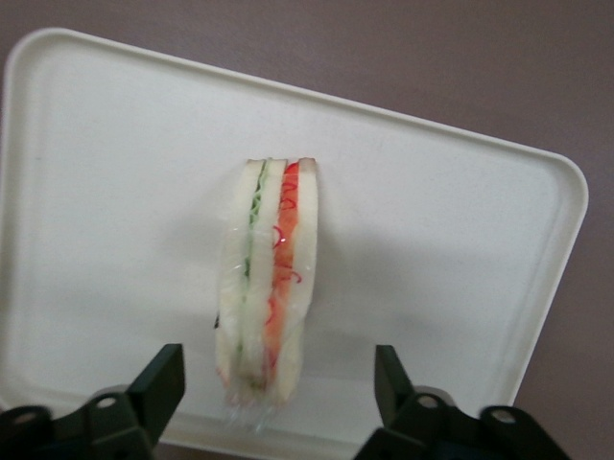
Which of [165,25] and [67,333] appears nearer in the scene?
[165,25]

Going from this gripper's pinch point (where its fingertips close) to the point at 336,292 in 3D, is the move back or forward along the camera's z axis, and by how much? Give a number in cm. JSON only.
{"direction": "forward", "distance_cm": 10.3}

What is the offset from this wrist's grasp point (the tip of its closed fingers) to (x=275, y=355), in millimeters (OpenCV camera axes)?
(-4, 4, 12)

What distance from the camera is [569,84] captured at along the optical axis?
24.5cm

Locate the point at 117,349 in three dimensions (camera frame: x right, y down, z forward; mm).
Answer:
(-140, 83, 269)

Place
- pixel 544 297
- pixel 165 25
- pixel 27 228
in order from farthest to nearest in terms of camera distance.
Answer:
1. pixel 544 297
2. pixel 27 228
3. pixel 165 25

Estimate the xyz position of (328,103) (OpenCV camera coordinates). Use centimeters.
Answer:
(1.2, -8.5, 24.1)

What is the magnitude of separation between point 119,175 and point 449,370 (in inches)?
10.83

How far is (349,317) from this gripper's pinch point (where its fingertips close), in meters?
0.115

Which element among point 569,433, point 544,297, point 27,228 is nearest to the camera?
point 27,228

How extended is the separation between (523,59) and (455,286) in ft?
0.516

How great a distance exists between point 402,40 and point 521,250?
0.166m

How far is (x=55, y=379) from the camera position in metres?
0.272

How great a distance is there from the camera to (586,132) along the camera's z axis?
0.824ft

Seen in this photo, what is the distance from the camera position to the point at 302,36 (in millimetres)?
234

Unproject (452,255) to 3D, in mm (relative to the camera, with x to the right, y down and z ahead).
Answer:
(101, 14, 264)

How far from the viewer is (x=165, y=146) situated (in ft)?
0.795

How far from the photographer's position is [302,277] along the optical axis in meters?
0.194

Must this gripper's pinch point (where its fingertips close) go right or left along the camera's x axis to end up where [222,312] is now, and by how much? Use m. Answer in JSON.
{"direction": "left", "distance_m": 0.031}

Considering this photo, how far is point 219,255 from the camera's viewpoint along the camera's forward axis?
25.8 cm

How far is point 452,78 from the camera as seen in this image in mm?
241

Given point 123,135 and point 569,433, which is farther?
point 569,433

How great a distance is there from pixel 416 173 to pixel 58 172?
0.238 metres

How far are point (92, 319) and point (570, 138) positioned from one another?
0.356m

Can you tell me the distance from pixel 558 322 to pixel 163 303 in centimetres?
29.2

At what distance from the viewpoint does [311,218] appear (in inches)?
8.31
